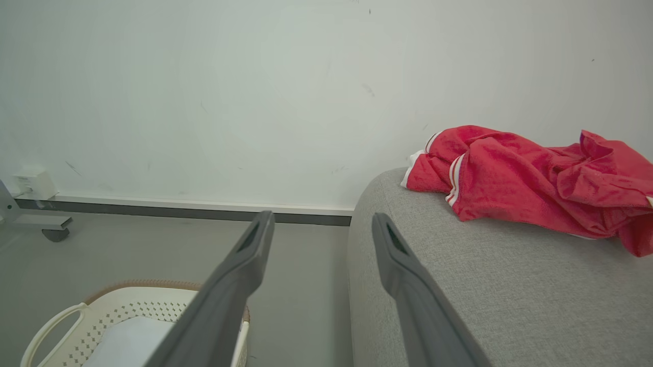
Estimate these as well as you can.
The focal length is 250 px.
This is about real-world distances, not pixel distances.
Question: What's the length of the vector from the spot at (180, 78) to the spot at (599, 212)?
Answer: About 81.1 cm, straight-line.

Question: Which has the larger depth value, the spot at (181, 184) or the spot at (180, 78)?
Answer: The spot at (181, 184) is further away.

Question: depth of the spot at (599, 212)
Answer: 23.0 cm from the camera.

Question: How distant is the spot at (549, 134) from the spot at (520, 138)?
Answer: About 52.2 cm apart.

